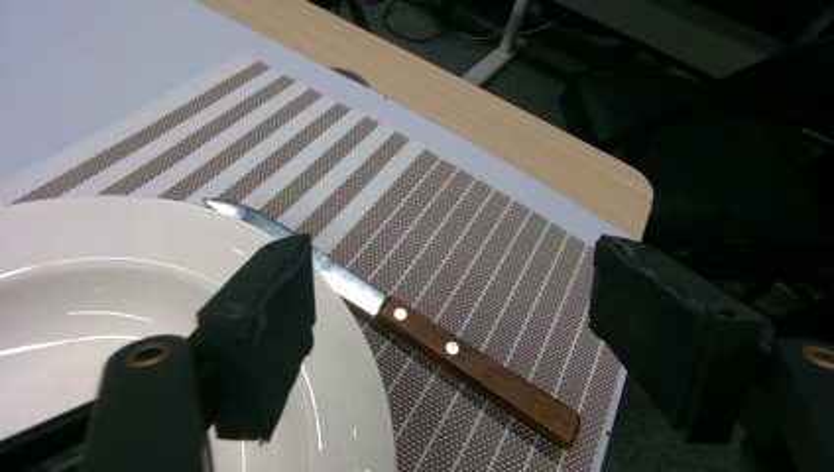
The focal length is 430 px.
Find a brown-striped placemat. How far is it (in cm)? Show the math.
Location: (244, 140)
Opposite edges: (135, 114), (607, 431)
Span in pixels = sqrt((607 - 135)^2 + (431 - 114)^2) = 569 px
Physical span: about 30.2 cm
Depth = focal length * physical span / span in pixels = 430 * 30.2 / 569 = 22.8 cm
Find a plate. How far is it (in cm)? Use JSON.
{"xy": [117, 262], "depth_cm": 16.6}
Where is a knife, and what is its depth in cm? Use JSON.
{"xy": [551, 417], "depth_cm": 17.7}
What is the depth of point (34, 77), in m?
0.25
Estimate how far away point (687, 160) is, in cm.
71.9
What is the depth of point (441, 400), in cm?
18.5
